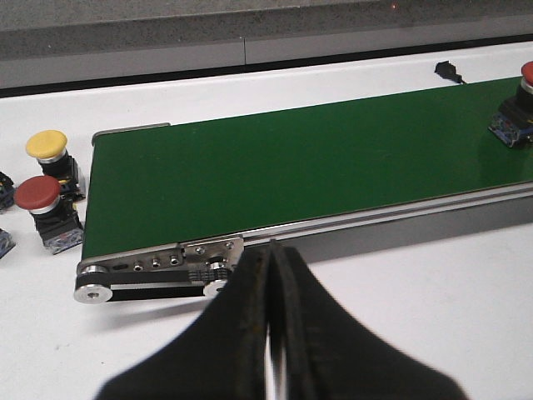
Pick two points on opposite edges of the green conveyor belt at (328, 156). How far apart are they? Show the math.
True span ≈ 39.5 cm
Edge pixels: (89, 197), (487, 130)
Apparent span = √((487 − 89)² + (197 − 130)²) = 404 px
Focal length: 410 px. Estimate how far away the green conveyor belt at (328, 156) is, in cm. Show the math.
Depth = focal length × true span / apparent span = 410 × 39.5 / 404 = 40.1 cm
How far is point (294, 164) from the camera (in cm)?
39.2
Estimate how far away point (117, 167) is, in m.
0.390
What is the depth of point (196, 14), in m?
0.540
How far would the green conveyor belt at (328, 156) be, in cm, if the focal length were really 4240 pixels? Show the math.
Depth = focal length × true span / apparent span = 4240 × 39.5 / 404 = 414.6 cm
